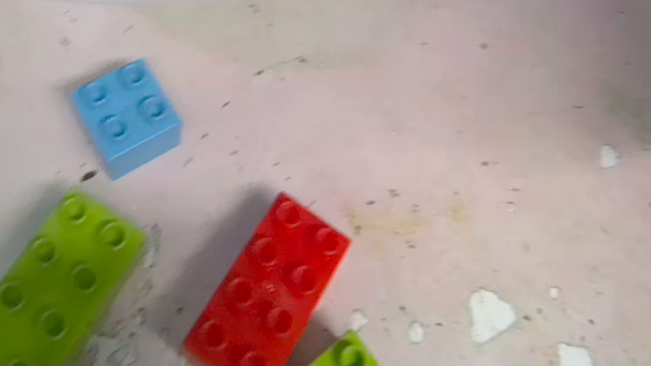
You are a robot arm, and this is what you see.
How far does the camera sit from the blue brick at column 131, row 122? Approximately 220 millimetres.
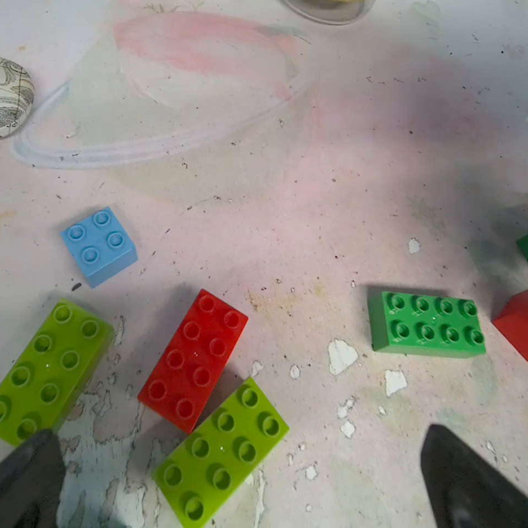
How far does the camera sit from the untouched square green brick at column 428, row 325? Approximately 221 millimetres.
